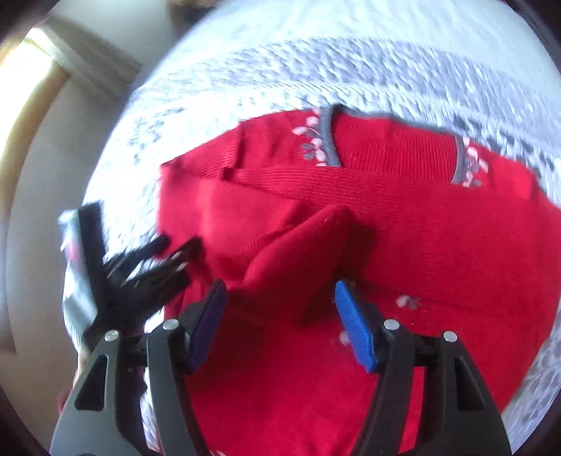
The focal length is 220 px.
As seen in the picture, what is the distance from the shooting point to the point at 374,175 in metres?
0.162

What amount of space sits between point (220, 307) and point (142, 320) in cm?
8.0

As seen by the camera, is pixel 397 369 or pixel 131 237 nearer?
pixel 397 369

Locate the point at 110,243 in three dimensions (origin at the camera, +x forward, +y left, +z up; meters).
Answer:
(0.269, 0.279, -0.022)

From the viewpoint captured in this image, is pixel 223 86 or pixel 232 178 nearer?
pixel 232 178

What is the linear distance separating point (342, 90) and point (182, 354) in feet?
0.878

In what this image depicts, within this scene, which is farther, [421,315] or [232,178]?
[232,178]

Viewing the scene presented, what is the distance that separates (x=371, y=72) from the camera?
193 mm

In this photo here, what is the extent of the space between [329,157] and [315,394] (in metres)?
0.210

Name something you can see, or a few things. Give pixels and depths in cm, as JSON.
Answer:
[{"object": "loose sleeve cuff", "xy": [298, 259], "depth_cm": 13.8}]

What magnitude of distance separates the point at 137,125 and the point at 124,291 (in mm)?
371

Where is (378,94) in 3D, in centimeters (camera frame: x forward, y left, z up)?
(18.6, -10.7, 15.0)

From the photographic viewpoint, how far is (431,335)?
0.123 m

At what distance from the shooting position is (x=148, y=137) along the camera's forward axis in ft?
0.977

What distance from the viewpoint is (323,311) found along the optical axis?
160 mm

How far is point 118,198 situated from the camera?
0.943ft

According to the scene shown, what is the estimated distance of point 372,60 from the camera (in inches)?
7.70

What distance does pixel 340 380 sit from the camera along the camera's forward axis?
0.141m
